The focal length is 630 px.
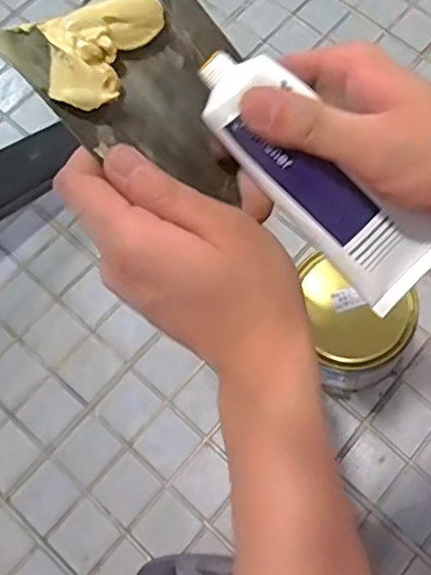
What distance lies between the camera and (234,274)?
0.888 feet

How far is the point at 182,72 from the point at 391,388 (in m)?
0.68

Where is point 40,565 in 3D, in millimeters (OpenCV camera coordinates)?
(-217, 357, 910)

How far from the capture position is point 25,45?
0.27 metres

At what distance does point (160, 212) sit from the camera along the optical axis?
0.924 feet

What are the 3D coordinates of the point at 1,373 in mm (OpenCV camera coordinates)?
(-300, 119, 994)

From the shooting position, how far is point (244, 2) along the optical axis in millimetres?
1149

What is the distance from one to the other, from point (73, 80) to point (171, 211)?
0.07 m

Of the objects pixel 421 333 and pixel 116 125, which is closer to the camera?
pixel 116 125

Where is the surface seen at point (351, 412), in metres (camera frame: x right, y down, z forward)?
(0.192, 0.172, 0.877)

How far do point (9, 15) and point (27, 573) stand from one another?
3.068 ft

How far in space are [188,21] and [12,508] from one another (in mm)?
797

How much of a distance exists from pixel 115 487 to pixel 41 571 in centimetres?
13.2

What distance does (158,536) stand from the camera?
88.8cm

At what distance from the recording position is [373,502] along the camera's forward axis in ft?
2.78

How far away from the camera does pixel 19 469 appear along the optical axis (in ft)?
3.11

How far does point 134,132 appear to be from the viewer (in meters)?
0.30

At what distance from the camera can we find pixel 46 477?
3.074ft

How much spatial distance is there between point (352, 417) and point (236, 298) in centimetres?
65.7
